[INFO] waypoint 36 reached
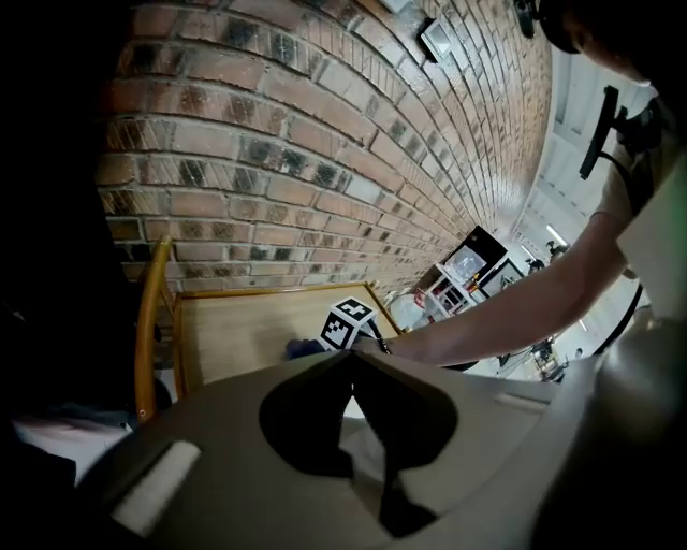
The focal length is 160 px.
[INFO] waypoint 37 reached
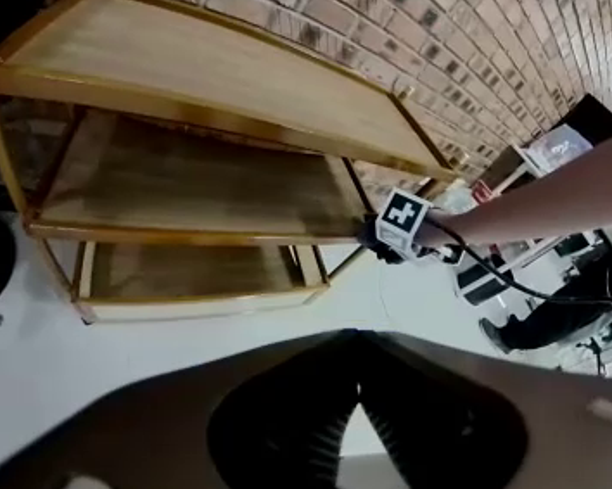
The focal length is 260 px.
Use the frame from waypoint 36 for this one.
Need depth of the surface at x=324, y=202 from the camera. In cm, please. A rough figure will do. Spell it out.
Thirty-nine centimetres
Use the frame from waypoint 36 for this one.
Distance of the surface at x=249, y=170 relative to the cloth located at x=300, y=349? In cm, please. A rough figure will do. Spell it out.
Thirty-eight centimetres
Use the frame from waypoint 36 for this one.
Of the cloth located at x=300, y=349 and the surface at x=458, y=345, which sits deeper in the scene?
The cloth located at x=300, y=349
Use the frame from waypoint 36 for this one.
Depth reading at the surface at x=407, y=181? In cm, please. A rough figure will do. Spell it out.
Forty-five centimetres
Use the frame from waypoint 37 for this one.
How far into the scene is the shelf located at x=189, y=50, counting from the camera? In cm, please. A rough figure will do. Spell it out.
Twenty-seven centimetres
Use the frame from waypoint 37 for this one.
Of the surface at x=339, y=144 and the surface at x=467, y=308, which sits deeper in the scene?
The surface at x=467, y=308
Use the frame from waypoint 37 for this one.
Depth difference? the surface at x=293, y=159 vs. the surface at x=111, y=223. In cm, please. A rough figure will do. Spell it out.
Twenty-seven centimetres
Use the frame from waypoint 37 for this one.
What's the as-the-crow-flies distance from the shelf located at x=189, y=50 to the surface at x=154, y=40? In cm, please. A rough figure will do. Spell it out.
Five centimetres
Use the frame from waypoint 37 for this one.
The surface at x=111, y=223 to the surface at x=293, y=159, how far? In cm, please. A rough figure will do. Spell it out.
Forty-one centimetres
